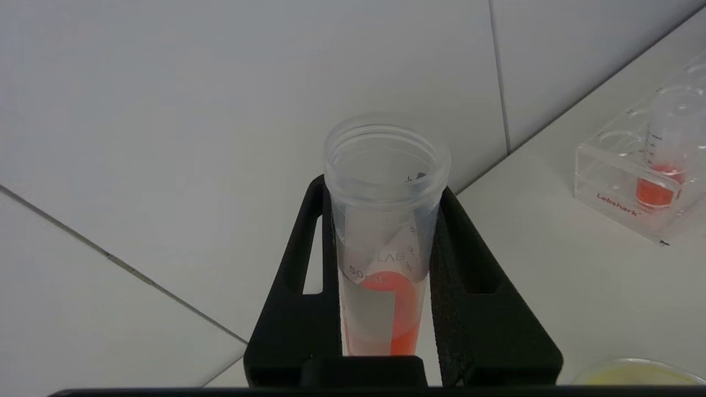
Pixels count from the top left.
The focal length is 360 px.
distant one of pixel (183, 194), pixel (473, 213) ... pixel (473, 213)
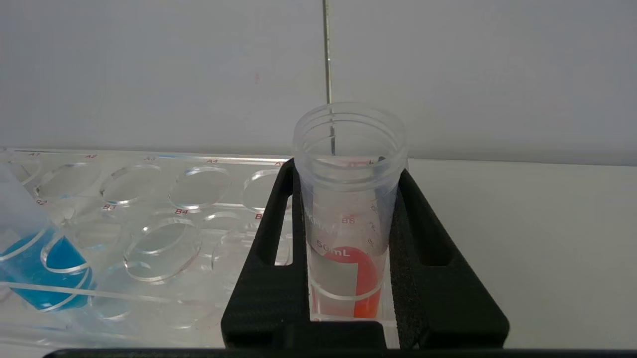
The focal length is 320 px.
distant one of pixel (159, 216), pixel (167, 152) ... pixel (167, 152)
